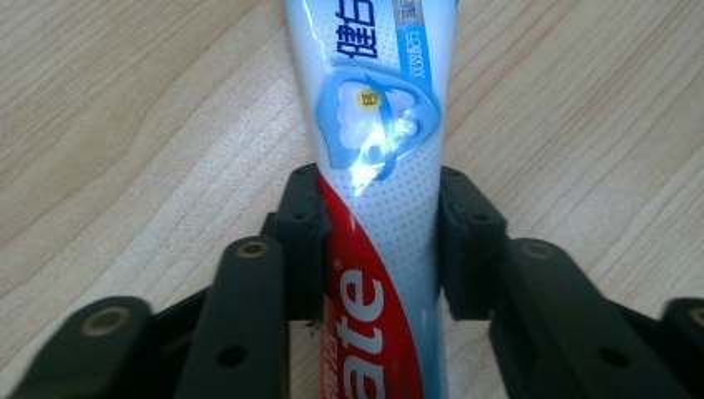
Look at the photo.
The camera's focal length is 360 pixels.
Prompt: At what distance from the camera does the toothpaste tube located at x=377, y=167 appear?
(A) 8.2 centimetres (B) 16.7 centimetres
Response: (A)

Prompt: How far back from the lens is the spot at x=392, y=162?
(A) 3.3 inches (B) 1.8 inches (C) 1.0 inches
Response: (A)

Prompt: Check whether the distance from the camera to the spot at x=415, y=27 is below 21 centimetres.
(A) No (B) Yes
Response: (B)

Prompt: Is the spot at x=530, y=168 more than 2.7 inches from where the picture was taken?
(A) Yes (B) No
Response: (A)

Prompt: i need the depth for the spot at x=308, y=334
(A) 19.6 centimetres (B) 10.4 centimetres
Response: (B)

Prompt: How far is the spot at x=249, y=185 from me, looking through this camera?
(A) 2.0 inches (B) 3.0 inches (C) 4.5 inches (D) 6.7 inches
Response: (C)

